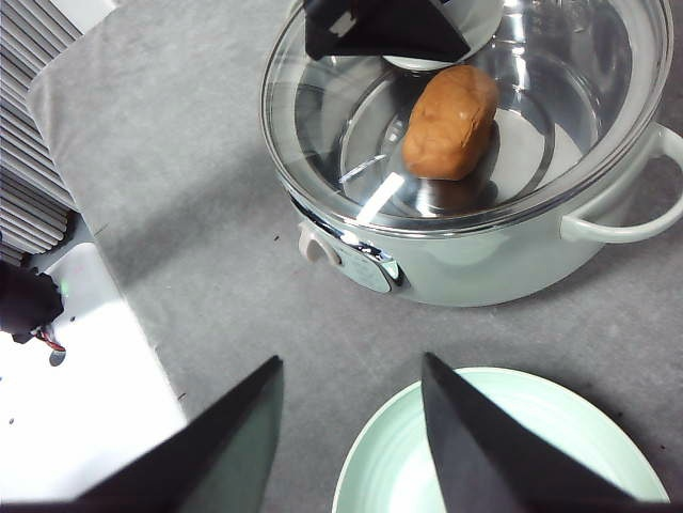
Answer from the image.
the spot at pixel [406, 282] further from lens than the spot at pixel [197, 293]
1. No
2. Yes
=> 1
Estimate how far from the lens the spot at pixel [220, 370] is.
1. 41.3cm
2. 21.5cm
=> 1
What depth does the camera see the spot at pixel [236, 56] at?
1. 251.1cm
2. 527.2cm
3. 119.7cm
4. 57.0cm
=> 4
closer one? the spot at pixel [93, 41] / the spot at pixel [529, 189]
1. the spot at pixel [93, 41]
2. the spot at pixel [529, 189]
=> 2
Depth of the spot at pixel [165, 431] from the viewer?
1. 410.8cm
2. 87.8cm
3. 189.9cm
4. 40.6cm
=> 4
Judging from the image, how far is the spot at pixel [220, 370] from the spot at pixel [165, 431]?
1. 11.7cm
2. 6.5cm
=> 2
